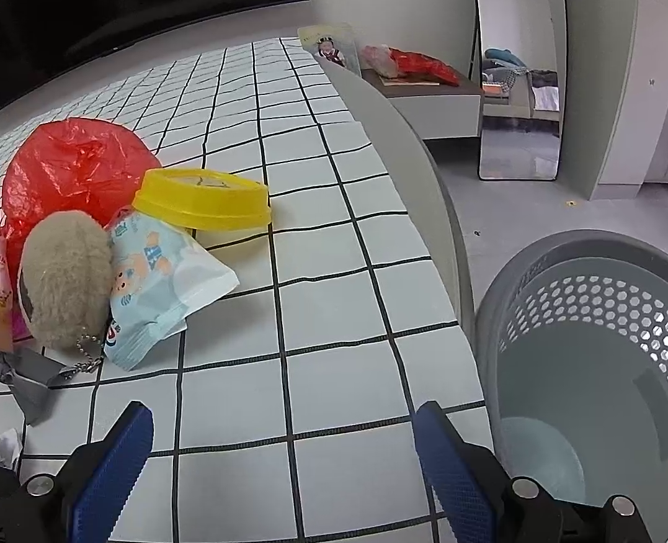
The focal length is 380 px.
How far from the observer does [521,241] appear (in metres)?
1.24

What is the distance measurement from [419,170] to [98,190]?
199 mm

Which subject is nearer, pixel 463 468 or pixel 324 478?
pixel 463 468

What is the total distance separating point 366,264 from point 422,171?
98 millimetres

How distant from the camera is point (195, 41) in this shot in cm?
116.1

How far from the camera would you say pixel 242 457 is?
5.02 inches

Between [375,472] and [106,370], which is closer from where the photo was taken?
[375,472]

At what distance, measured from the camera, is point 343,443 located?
0.13 m

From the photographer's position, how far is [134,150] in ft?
0.66

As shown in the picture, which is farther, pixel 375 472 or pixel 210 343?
pixel 210 343

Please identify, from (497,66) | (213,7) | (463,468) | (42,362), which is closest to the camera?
(463,468)

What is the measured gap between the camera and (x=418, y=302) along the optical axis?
171mm

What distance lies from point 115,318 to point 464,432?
0.15 m

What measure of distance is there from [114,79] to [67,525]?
62.64 inches

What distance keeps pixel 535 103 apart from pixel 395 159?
57.09 inches

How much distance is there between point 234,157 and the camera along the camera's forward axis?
0.28 meters

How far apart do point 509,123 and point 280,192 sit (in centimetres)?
144.9

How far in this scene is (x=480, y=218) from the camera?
131.9cm

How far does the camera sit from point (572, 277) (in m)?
0.25

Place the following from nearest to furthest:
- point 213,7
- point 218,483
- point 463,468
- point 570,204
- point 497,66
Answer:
point 463,468
point 218,483
point 213,7
point 497,66
point 570,204

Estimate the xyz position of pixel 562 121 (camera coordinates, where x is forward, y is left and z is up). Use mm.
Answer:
(1358, -1007, 670)

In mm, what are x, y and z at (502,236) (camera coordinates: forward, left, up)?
(1250, -595, 133)

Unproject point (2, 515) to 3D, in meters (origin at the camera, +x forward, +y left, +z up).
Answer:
(0.044, 0.069, -0.050)
